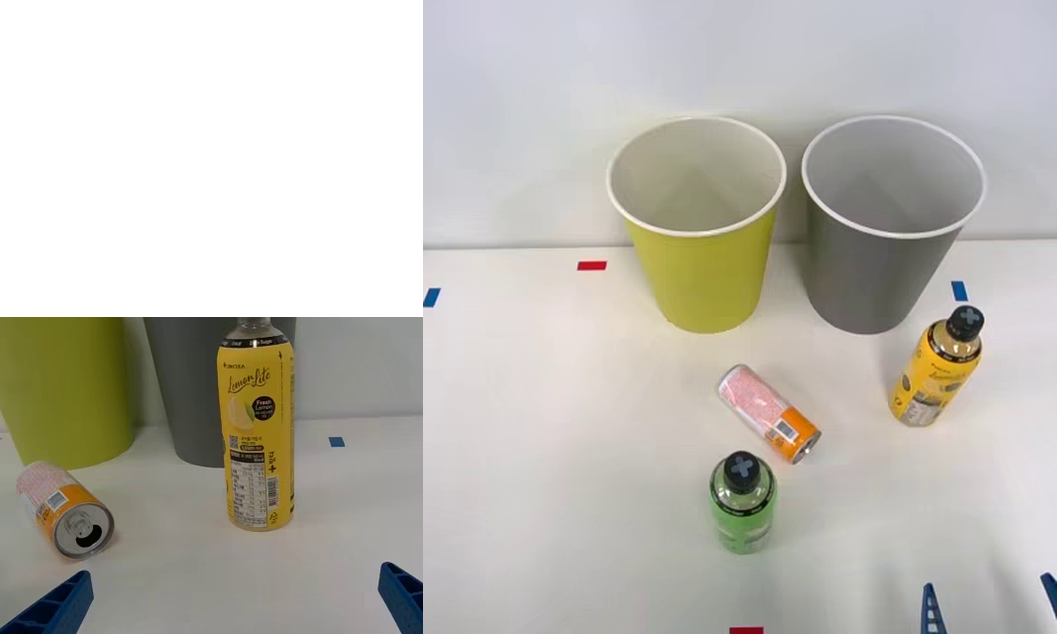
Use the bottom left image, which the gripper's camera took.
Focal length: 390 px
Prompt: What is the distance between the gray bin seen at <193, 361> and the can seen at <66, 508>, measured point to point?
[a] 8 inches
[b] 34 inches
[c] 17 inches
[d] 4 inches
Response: a

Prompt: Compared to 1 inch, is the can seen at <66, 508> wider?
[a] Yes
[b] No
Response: a

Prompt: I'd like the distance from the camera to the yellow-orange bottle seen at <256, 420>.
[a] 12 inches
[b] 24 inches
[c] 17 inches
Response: a

